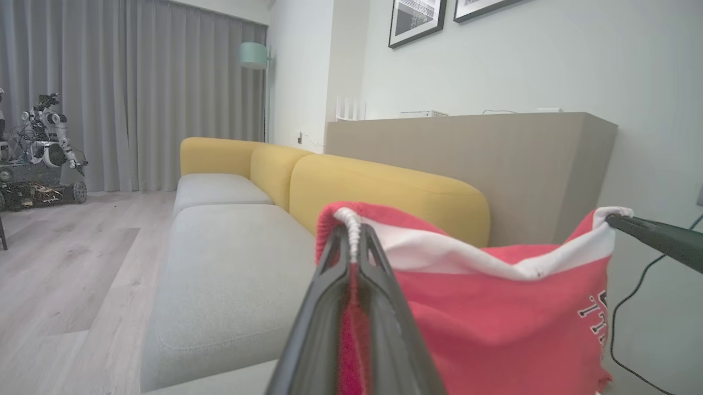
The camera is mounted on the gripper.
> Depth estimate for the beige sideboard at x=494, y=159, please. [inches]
33.0 in
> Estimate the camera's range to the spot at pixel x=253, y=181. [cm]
247.0 cm
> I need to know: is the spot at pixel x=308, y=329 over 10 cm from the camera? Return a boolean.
false
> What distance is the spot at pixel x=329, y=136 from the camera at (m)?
1.890 m
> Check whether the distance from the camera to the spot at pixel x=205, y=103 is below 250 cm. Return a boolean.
false
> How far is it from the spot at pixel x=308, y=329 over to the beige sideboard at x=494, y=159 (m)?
0.921 m
